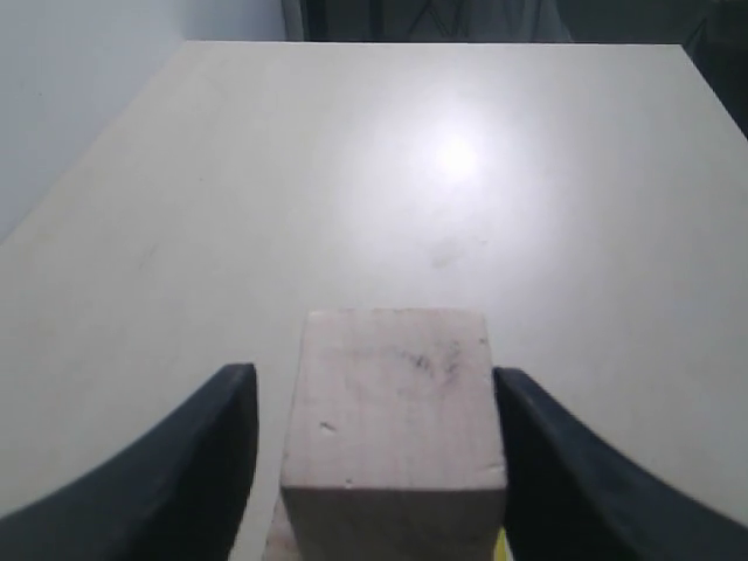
Need depth of the small wood cube at (393, 473) from the camera.
0.097 metres
By how much, and which way, is the small wood cube at (393, 473) off to the side of the gripper?
0.002 metres to the right
